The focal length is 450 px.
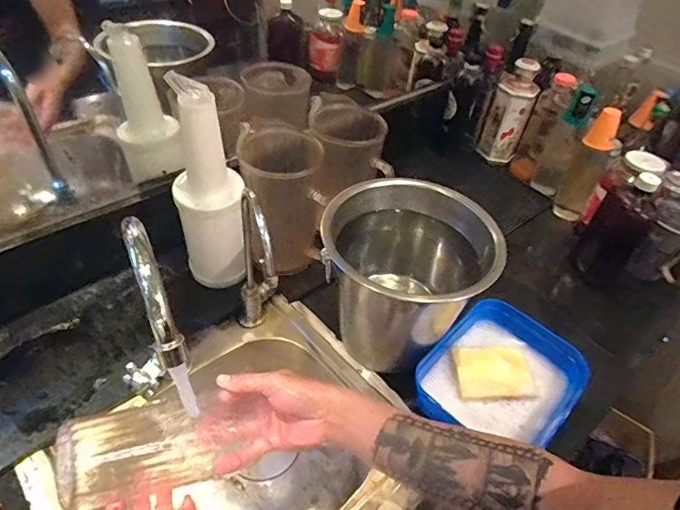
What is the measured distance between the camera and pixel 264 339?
26.81 inches

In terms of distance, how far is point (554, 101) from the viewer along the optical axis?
3.115 feet

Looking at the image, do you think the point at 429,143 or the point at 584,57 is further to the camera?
the point at 429,143

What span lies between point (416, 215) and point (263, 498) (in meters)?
0.449

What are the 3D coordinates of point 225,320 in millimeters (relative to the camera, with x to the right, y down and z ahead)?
(-174, 99, 687)

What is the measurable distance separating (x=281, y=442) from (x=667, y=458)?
4.645 feet

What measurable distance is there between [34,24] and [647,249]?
4.517ft

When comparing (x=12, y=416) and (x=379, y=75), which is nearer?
(x=12, y=416)

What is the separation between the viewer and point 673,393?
122.4 centimetres

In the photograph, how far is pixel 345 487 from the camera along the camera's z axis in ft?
2.182

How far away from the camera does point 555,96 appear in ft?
3.094

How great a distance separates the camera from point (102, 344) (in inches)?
24.60

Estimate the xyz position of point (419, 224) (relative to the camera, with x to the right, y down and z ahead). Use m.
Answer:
(0.111, -0.042, 0.629)

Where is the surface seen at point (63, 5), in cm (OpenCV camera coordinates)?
(-62.5, -56.5, 102.9)

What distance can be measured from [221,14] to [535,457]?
2.108 m

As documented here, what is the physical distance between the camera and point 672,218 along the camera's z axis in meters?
0.775

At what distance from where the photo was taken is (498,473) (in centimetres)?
40.8

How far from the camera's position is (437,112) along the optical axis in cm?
108.0

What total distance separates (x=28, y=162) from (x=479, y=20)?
1026mm

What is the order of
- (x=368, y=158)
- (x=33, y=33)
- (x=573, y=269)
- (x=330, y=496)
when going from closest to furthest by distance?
1. (x=330, y=496)
2. (x=368, y=158)
3. (x=573, y=269)
4. (x=33, y=33)

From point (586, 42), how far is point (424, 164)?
43.6 cm

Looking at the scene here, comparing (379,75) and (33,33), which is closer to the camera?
(33,33)

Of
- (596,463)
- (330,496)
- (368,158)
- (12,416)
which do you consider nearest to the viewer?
(12,416)
